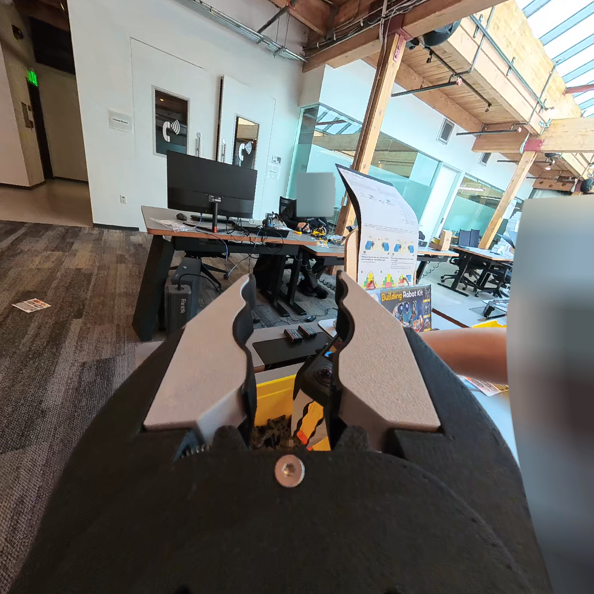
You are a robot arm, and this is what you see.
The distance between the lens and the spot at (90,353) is 148.2 cm.
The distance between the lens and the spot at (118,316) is 186.7 cm.
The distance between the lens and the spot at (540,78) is 447.5 cm.
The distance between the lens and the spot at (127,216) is 380.9 cm.
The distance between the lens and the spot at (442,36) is 271.2 cm.
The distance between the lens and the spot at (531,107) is 470.7 cm.
